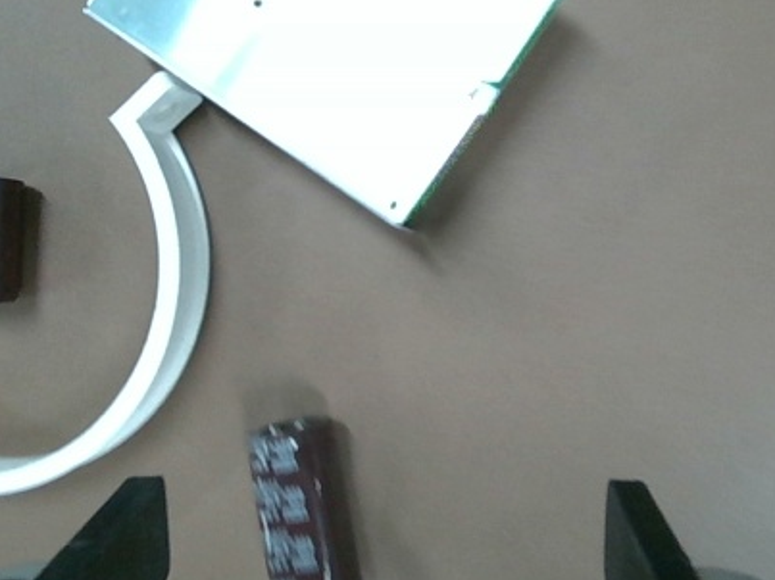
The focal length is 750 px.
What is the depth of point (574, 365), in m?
0.258
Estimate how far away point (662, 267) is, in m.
0.255
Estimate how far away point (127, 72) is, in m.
0.283
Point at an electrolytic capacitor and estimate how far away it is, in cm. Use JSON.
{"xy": [300, 515], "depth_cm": 24.4}
